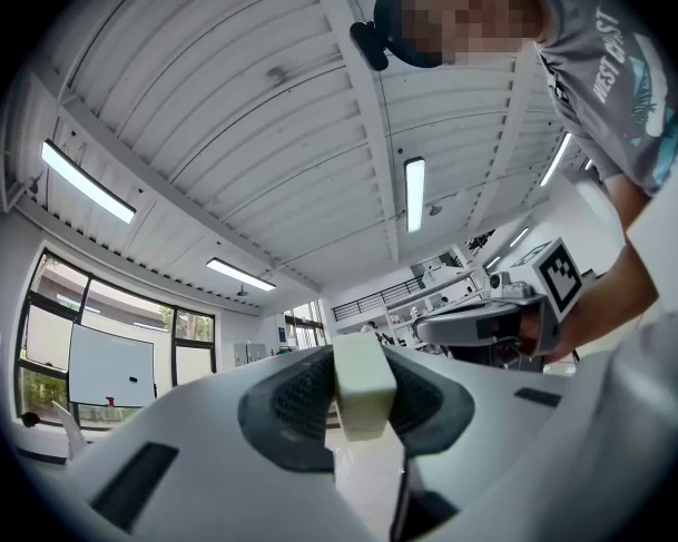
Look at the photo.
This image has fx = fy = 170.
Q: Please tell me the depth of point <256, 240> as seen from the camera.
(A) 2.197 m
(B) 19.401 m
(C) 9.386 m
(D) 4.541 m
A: A
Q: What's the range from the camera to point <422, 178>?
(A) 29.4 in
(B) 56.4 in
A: B
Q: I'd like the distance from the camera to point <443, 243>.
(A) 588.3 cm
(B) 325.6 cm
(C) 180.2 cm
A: B
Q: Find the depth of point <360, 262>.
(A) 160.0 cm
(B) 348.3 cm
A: B
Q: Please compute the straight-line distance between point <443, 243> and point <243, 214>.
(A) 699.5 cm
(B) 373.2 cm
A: B
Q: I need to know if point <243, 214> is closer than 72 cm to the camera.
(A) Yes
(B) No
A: B
